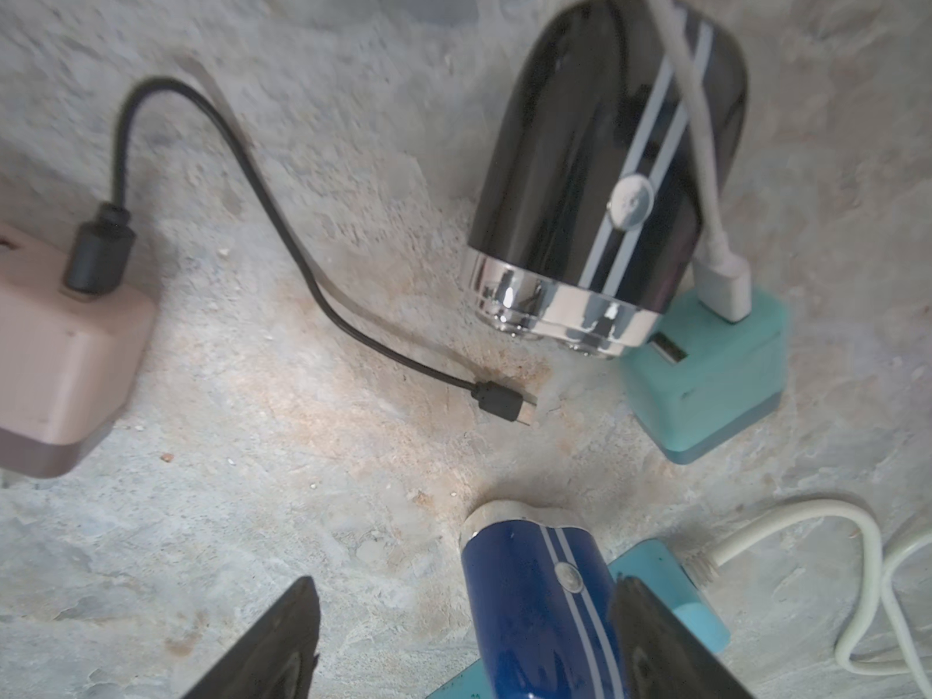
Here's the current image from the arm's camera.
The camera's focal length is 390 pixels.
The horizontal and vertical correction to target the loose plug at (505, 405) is 0.013 metres to the right and 0.017 metres up.
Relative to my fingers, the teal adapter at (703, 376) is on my right.
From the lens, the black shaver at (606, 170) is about 0.083 metres away.
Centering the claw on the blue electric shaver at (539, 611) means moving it 0.023 metres to the right and 0.031 metres down.
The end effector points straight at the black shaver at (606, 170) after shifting 0.029 metres to the right and 0.086 metres up.
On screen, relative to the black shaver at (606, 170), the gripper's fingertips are lower.
